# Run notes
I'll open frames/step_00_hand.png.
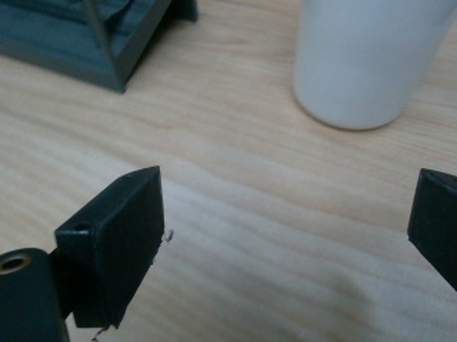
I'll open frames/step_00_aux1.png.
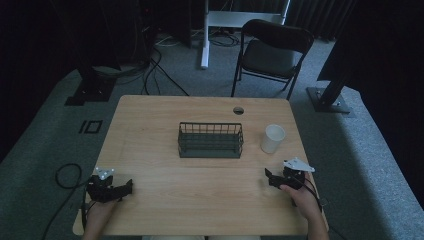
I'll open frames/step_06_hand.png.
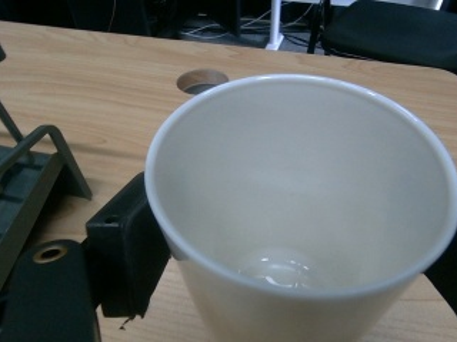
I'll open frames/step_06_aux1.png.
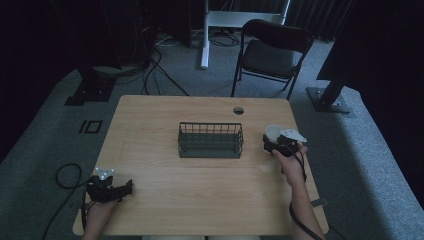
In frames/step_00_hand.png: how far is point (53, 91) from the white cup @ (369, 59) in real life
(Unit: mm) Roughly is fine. Measured in 3D, the distance from the white cup @ (369, 59) to point (53, 91) is 177 millimeters.
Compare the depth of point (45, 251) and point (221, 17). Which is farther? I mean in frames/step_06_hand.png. When point (45, 251) and point (221, 17) are compared by camera distance, the farther is point (221, 17).
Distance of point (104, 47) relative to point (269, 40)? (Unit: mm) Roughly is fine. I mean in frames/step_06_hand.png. Point (104, 47) lies at a distance from point (269, 40) of about 1602 millimeters.
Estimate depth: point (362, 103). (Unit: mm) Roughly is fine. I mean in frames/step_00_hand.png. The camera's distance to point (362, 103) comes out to 145 millimeters.
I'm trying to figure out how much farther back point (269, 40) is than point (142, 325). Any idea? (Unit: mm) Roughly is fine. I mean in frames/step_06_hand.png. The extra depth of point (269, 40) over point (142, 325) is 1647 millimeters.
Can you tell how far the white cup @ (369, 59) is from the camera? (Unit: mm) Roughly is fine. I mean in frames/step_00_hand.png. The camera's distance to the white cup @ (369, 59) comes out to 127 millimeters.
